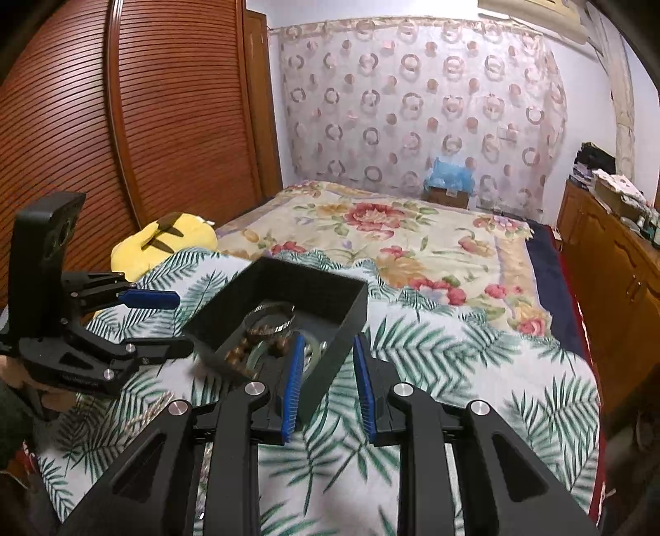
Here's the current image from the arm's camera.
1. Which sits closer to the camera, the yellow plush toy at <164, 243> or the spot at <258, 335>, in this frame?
spot at <258, 335>
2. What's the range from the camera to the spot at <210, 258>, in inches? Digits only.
15.4
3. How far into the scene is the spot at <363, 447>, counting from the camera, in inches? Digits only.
6.4
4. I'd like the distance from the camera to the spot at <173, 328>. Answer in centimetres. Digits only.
27.4
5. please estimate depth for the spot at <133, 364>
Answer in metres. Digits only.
0.118
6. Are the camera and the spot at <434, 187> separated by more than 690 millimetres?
Yes.
